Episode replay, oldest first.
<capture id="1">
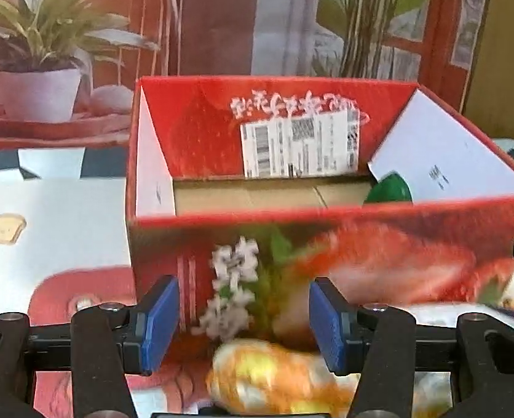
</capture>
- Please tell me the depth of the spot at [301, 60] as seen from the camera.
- 66.8 cm
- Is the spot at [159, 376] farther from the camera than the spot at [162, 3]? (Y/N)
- N
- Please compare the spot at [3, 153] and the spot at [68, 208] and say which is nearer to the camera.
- the spot at [68, 208]
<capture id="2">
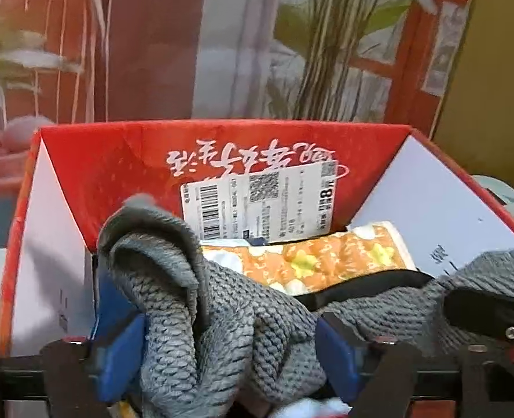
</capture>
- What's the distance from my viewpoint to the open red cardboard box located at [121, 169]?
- 29.2 cm
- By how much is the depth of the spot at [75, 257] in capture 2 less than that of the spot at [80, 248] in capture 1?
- 12.5 cm
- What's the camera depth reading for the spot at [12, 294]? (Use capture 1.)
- 34.1 cm
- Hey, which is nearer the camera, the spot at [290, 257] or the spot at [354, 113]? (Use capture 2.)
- the spot at [290, 257]
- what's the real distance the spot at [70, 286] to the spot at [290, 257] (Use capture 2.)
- 14.3 cm
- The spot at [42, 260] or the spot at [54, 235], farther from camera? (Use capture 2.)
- the spot at [54, 235]
